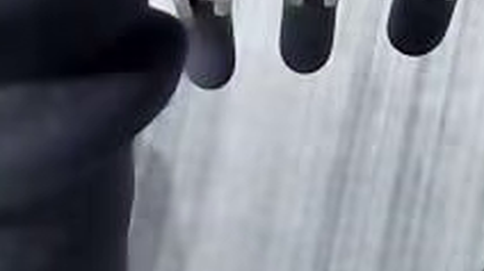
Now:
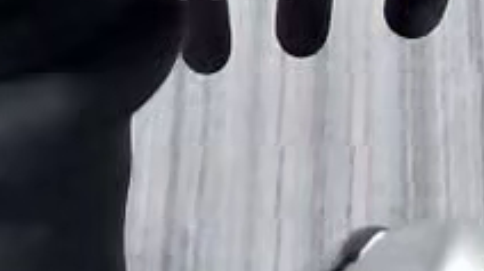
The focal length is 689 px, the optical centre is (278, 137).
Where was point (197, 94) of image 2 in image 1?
out of view
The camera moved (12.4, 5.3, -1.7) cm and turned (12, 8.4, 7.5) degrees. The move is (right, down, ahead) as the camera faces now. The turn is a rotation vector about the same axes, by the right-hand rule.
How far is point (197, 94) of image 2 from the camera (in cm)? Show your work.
Match in image 1: out of view, so can't triangulate
Depth by eye: about 65.9 cm
